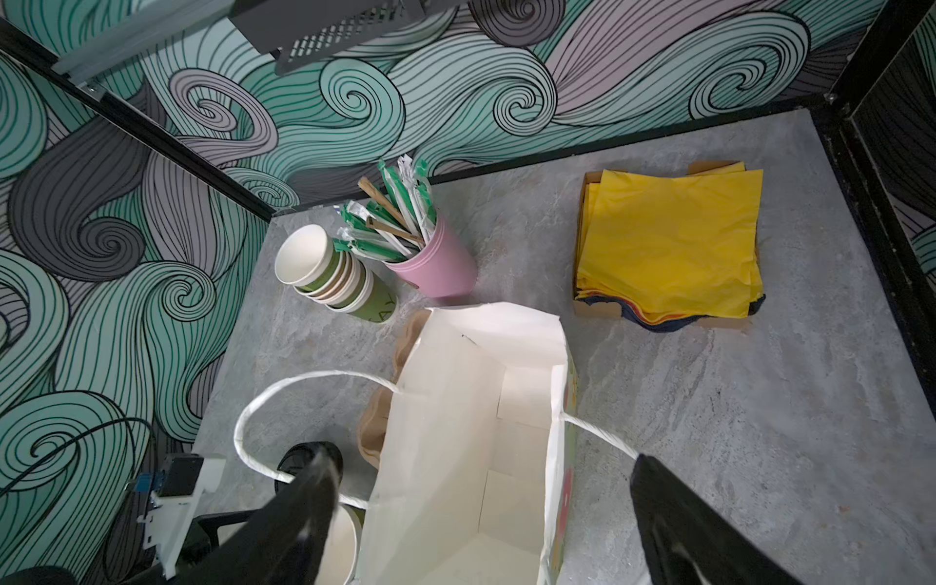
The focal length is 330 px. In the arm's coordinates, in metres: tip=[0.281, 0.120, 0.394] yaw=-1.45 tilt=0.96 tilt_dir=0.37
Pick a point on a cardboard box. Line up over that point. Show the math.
Cardboard box: at (602, 309)
Spot straight below the gripper: (548, 465)
Error right in the picture: about 0.058 m
Error up in the picture: about 0.173 m
Picture right, in the arm's axes = (cos(yaw), sin(yaw)) = (cos(-1.45), sin(-1.45)) = (0.121, -0.993)
Picture up, in the arm's axes = (-sin(yaw), cos(yaw)) = (0.993, 0.121)
Move = error right * picture right + error up * picture up = 0.058 * (0.121, -0.993) + 0.173 * (0.993, 0.121) = (0.179, -0.037) m
Target = tip + move = (0.281, 0.120) + (0.179, -0.037) = (0.460, 0.083) m
Length of the move = sqrt(0.179^2 + (-0.037)^2) = 0.183 m
Lined up before the move (within 0.02 m)? 0.183 >= 0.02, so no
